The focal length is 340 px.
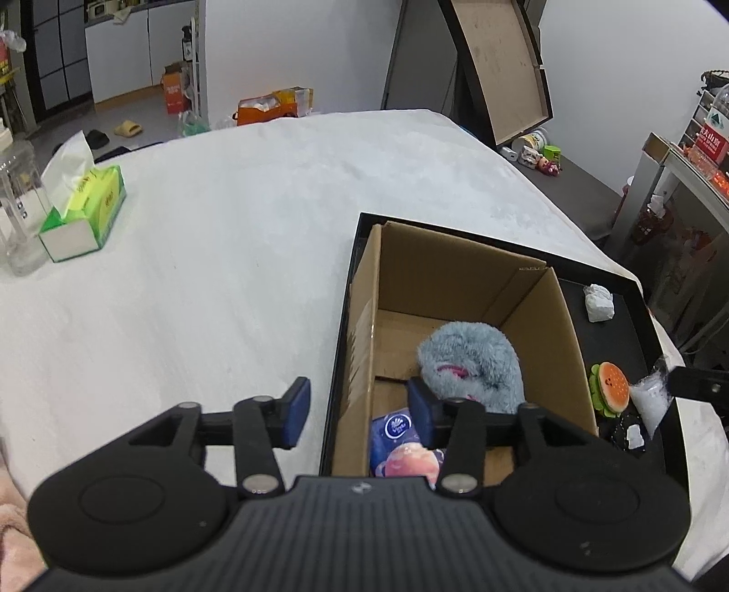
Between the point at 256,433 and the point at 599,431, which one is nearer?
the point at 256,433

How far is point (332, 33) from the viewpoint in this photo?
1.183m

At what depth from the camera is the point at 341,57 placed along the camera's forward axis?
1.303 meters

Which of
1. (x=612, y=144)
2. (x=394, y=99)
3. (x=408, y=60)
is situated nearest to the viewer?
(x=612, y=144)

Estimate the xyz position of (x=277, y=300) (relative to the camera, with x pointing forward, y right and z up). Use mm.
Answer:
(323, -79, 3)

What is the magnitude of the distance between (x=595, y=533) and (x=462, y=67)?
0.823 meters

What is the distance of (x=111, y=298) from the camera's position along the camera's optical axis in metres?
0.297

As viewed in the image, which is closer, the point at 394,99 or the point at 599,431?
the point at 599,431

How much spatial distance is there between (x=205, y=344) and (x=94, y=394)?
12.4 cm

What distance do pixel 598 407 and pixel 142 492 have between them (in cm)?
37.4

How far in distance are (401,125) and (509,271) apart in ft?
1.647

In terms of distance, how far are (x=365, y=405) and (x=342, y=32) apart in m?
1.668

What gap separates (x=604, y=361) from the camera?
1.065 feet

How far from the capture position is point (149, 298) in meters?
0.304

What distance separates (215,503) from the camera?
0.165 ft

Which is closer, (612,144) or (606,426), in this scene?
(606,426)

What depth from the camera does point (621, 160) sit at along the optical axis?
0.703 metres

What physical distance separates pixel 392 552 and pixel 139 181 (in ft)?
1.897

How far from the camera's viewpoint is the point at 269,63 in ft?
3.849

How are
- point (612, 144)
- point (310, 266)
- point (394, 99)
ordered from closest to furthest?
point (310, 266) < point (612, 144) < point (394, 99)

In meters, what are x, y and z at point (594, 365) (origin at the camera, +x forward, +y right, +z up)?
(0.301, 0.258, -0.068)

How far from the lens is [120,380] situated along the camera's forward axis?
9.59 inches

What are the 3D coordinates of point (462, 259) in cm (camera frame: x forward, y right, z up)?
(25.9, 8.2, 3.5)
